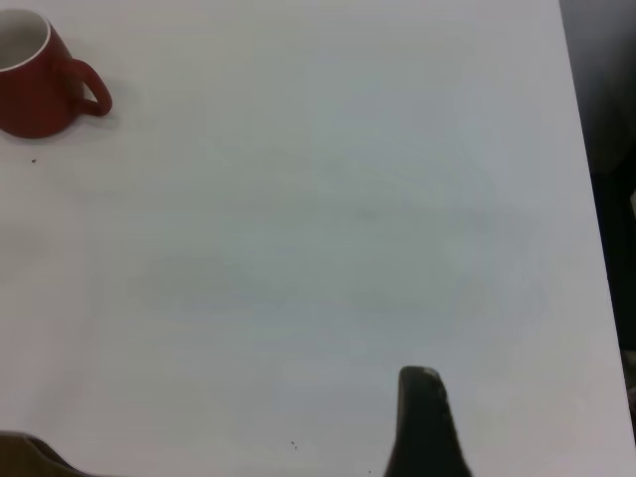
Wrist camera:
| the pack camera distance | Pack not visible |
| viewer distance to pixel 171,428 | 45 cm |
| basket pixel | Not found |
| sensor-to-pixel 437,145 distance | 58 cm |
